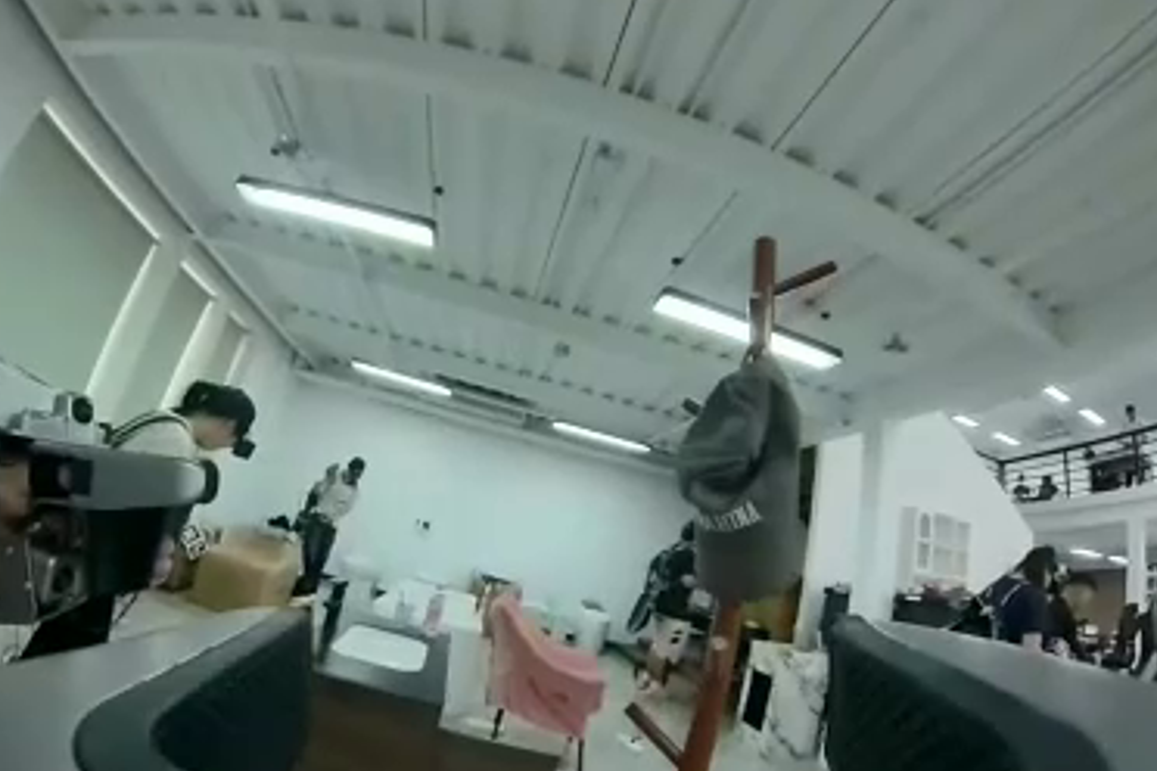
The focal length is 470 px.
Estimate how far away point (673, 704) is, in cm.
374.9
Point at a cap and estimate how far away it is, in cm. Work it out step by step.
Pixel: (738, 452)
Edge pixels: (679, 478), (797, 478)
Size in pixels = 797 - 679 = 118 px
Actual size ~ 12.5 cm
Distance = focal length * actual size / size in pixels = 470 * 12.5 / 118 = 49.8 cm
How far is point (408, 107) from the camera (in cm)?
191.5
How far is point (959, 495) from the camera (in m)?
3.884
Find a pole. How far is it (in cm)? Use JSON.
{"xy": [704, 719], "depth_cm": 45.5}
